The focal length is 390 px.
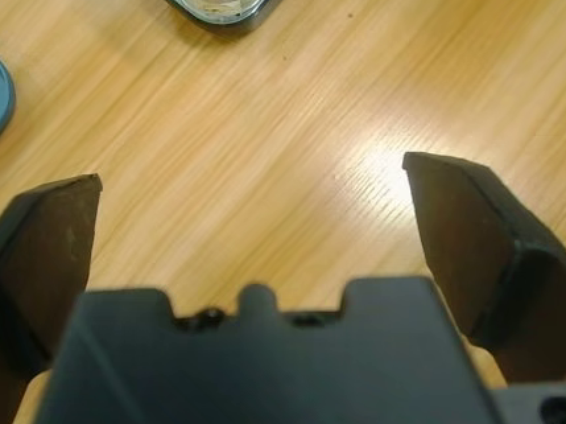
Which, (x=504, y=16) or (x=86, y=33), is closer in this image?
(x=86, y=33)

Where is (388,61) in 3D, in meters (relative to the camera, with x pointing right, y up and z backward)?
(0.073, 0.105, -0.278)

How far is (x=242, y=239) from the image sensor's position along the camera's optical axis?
0.26 meters

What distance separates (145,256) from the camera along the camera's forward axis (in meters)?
0.25

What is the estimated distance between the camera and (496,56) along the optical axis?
0.28 metres

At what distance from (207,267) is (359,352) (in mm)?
215

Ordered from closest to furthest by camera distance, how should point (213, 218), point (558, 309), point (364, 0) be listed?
point (558, 309) < point (213, 218) < point (364, 0)

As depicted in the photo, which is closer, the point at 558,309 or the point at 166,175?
the point at 558,309

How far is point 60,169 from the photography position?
0.25 meters

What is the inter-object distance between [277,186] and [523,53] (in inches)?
7.74

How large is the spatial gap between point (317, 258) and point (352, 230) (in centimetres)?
3.0

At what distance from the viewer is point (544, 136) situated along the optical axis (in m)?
0.28

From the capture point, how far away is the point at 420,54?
280 millimetres

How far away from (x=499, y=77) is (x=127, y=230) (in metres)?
0.28

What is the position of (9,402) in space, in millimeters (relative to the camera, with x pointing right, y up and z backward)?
(-56, -39, -77)

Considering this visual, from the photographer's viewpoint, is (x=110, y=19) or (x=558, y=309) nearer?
(x=558, y=309)

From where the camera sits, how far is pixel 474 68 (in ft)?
0.93

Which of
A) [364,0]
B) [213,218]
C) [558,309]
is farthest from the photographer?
[364,0]

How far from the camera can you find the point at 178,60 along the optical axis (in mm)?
267

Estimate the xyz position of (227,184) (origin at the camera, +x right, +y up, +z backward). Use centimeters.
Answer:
(-3.8, 1.9, -26.2)

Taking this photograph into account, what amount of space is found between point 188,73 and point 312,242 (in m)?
0.14

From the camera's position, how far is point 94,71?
261 mm
